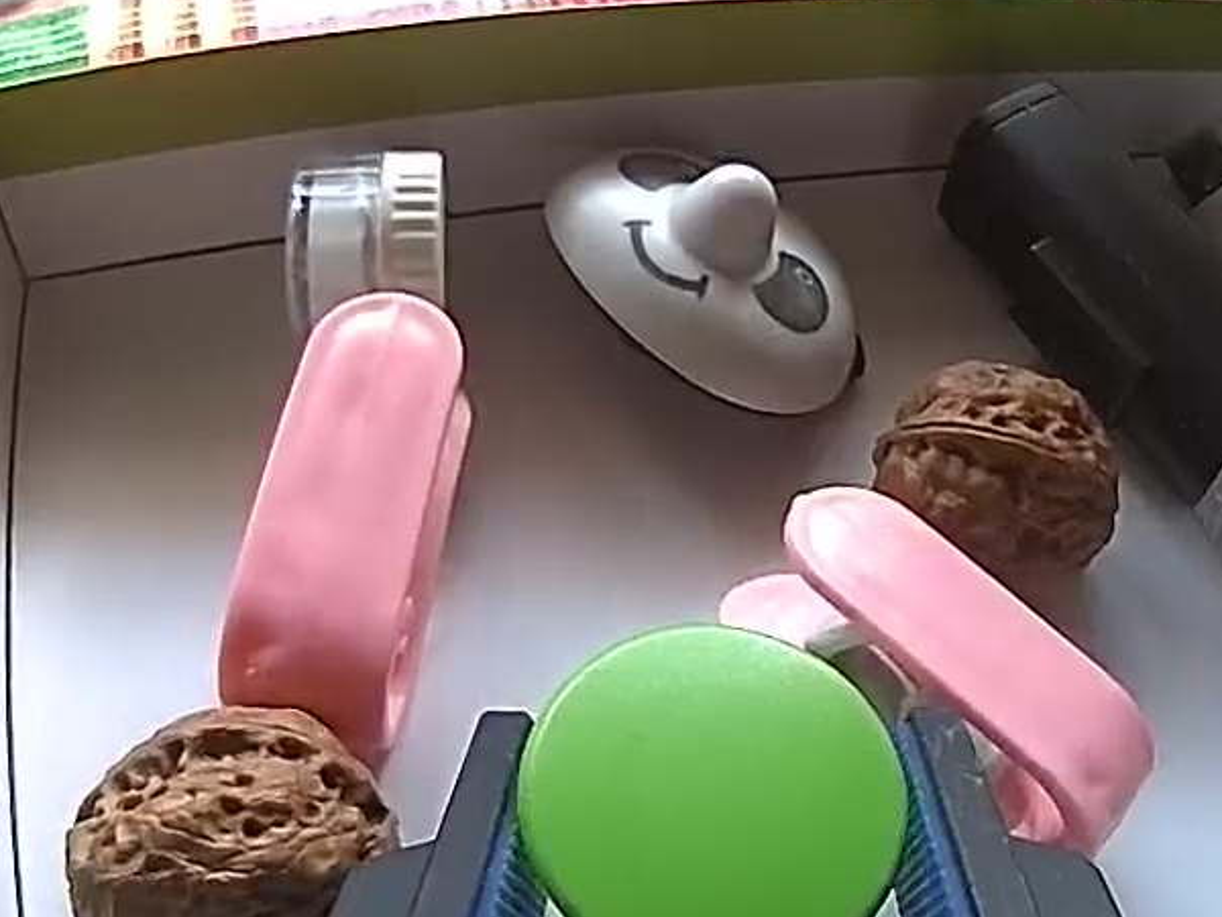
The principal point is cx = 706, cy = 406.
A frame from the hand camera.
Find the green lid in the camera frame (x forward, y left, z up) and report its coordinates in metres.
(0.101, 0.000, -0.030)
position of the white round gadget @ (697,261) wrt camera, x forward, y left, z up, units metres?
(0.150, 0.002, 0.020)
